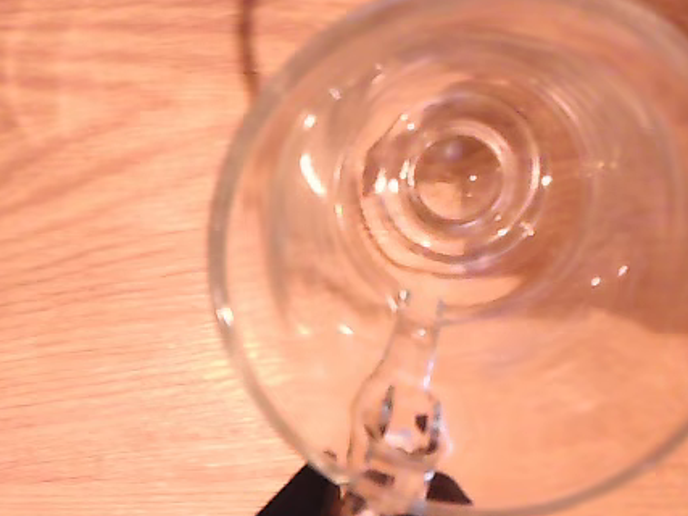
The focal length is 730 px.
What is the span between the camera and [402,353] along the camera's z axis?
0.21 m

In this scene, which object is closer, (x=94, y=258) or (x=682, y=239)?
(x=682, y=239)

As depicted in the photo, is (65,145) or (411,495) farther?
(65,145)

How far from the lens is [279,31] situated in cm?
19.8

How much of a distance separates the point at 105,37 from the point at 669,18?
14.6cm

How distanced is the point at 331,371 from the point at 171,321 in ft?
0.16

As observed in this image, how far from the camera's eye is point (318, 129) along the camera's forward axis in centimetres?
19.8

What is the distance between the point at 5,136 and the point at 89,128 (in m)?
0.03

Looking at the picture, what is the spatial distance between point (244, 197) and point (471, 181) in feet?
0.21

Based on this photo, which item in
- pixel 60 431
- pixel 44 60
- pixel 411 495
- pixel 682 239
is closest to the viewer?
pixel 411 495

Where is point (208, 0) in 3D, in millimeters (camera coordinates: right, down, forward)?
(-36, -68, 200)

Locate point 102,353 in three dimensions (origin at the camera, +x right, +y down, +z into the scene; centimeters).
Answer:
(-7.4, 2.9, 22.5)

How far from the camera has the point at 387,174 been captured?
0.20 meters

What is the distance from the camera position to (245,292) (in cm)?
21.2

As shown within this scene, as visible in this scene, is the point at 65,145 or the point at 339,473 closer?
the point at 339,473

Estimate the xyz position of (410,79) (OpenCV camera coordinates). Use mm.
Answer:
(17, -45, 191)

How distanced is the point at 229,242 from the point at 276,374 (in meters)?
0.04

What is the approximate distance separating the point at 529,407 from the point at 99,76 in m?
0.15

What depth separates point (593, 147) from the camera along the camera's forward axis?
0.19 meters

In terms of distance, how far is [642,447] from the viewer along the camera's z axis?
0.652 feet

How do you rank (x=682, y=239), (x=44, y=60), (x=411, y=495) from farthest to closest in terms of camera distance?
(x=44, y=60) > (x=682, y=239) > (x=411, y=495)

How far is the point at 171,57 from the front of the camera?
20.5 cm

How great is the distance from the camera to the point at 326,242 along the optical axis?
0.670 feet
